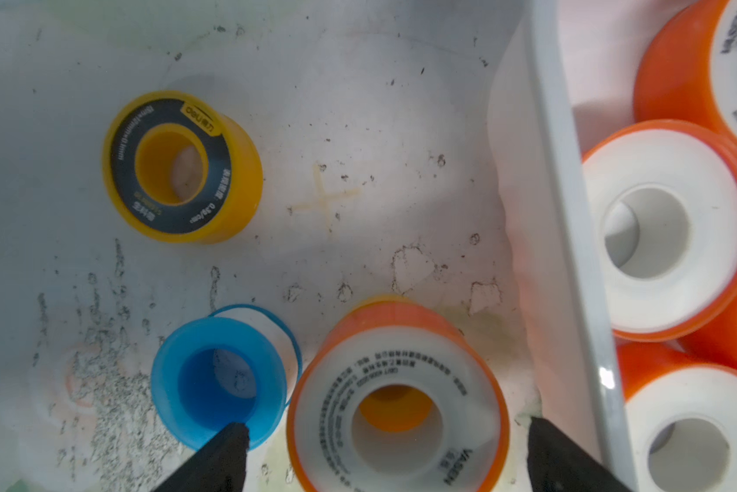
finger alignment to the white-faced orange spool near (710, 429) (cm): 12.3 right, then 1.6 down
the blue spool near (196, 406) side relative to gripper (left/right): left
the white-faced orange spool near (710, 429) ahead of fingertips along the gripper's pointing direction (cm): 0.9
